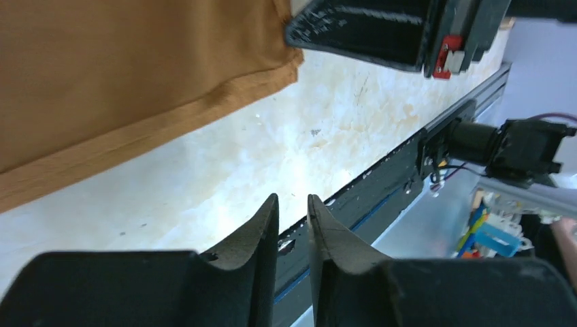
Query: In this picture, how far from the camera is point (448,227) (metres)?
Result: 0.696
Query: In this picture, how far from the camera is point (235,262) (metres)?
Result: 0.068
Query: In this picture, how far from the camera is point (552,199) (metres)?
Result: 0.670
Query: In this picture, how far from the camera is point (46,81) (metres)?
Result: 0.117
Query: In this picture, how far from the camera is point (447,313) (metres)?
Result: 0.029
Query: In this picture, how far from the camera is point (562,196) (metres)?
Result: 0.660
